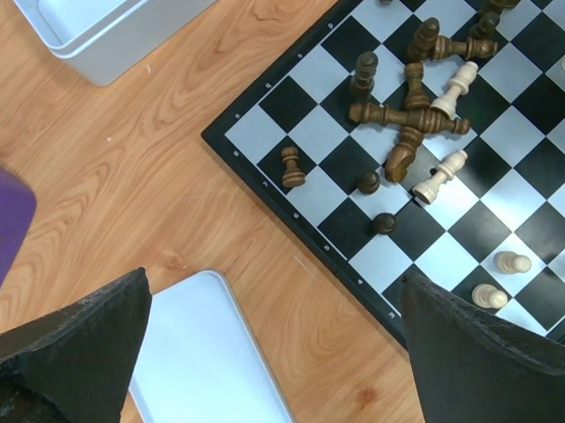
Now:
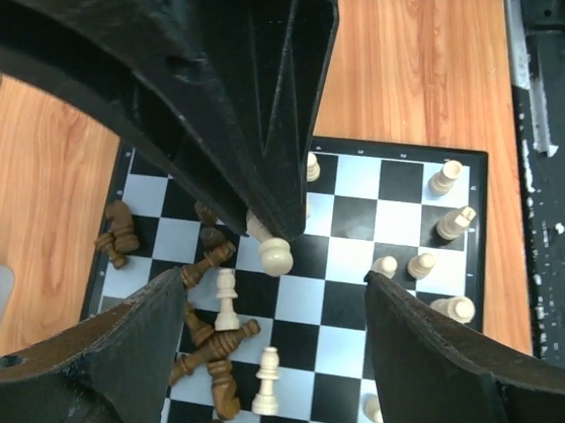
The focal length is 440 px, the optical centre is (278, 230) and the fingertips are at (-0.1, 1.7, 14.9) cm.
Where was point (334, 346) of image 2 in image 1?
[510, 192]
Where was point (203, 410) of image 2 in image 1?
[370, 161]
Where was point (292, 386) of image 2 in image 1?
[453, 196]
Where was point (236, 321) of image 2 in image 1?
[453, 111]
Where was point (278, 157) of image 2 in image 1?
out of view
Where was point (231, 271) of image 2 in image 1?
[476, 69]
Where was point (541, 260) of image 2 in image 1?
out of view
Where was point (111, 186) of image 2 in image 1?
out of view
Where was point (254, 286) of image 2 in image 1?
[483, 97]
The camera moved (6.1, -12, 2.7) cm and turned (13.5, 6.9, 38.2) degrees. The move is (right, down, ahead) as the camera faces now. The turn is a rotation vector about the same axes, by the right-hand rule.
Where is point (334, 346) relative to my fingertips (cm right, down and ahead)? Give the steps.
In image 1: (510, 192)
Lens distortion: small
With the camera's turn undone = (510, 192) rotated by (-13.5, -6.9, -38.2) degrees = (409, 179)
Disparity in y = 179 - 346 = -167 px
Pixels from centre = 179 - 230 = -51 px
Depth = (focal length * move down - pixels from centre * move ahead) / disparity = (440 * (-12) - (-51) * 2.7) / (-167) = (-5280 - (-137.7)) / (-167) = -5142.3 / (-167) = 30.8 cm
Right of the camera = (x - centre x) * depth / focal length = (334 - 278) * 30.8 / 440 = 3.9 cm
Down from the camera = (y - centre y) * depth / focal length = (346 - 230) * 30.8 / 440 = 8.1 cm
From the fingertips = (right, down, depth) - fingertips = (3.9, 8.1, 30.8) - (-0.1, 1.7, 14.9) = (4.0, 6.4, 15.9) cm
Between the fingers? no
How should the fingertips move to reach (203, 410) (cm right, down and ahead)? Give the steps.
In image 1: (370, 161)
Lens distortion: small
With the camera's turn undone = (370, 161) rotated by (-13.5, -6.9, -38.2) degrees = (291, 234)
Disparity in y = 234 - 410 = -176 px
Pixels from centre = 234 - 230 = 4 px
Depth = (focal length * move down - pixels from centre * move ahead) / disparity = (440 * (-12) - 4 * 2.7) / (-176) = (-5280 - 10.8) / (-176) = -5290.8 / (-176) = 30.1 cm
Right of the camera = (x - centre x) * depth / focal length = (203 - 278) * 30.1 / 440 = -5.1 cm
Down from the camera = (y - centre y) * depth / focal length = (410 - 230) * 30.1 / 440 = 12.3 cm
From the fingertips = (right, down, depth) - fingertips = (-5.1, 12.3, 30.1) - (-0.1, 1.7, 14.9) = (-5.0, 10.6, 15.2) cm
Between the fingers? no
